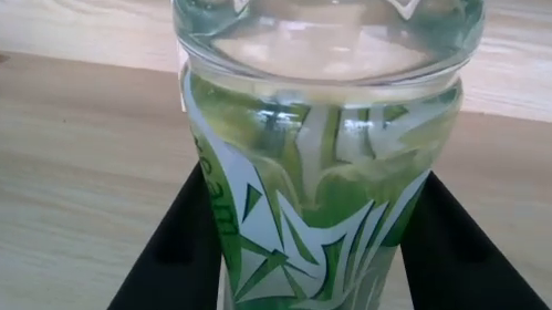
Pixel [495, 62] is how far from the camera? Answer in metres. 0.380 metres
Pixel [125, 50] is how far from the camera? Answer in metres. 0.502 metres
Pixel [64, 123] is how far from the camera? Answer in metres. 0.381 metres
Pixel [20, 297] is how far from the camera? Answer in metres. 0.212 metres
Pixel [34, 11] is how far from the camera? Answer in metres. 0.511 metres
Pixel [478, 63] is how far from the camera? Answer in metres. 0.387 metres
